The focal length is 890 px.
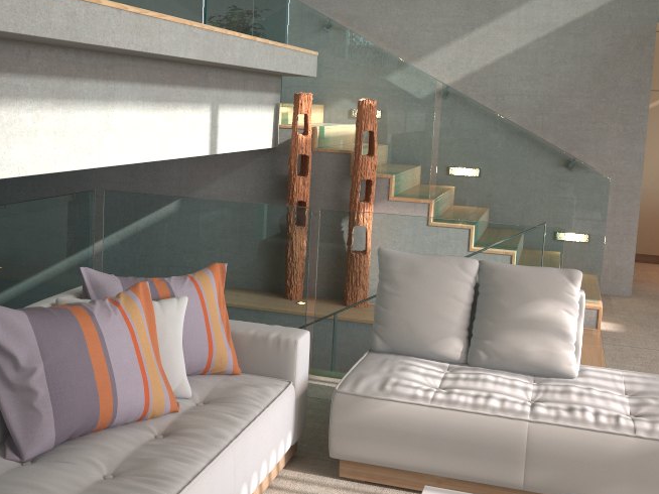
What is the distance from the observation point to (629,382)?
413 cm

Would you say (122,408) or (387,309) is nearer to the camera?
(122,408)

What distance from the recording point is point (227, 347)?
377 cm

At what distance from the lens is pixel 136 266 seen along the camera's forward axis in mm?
5413

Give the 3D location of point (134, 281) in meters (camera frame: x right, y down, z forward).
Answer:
(-0.80, 0.14, 3.61)

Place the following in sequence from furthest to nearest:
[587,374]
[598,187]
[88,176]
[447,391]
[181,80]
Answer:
[88,176]
[598,187]
[181,80]
[587,374]
[447,391]

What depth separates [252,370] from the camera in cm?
386

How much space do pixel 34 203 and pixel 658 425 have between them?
324 cm

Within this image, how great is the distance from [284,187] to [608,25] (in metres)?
3.15

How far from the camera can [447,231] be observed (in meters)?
4.90

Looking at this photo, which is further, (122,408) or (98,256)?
(98,256)

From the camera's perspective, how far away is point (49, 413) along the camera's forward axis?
289 cm

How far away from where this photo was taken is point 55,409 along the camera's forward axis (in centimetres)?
290

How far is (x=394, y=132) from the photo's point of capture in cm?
703

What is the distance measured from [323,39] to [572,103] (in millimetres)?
2377

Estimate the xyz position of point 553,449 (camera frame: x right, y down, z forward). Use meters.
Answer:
(0.86, 0.77, 3.52)

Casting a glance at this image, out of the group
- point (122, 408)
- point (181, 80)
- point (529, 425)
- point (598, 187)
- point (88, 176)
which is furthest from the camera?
point (88, 176)

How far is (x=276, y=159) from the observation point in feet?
23.7

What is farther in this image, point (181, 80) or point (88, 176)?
point (88, 176)

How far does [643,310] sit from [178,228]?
4187mm

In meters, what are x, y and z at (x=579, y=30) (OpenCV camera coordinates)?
(2.17, -1.88, 7.84)

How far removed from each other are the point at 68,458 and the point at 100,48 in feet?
6.43

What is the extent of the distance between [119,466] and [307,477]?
45.5 inches
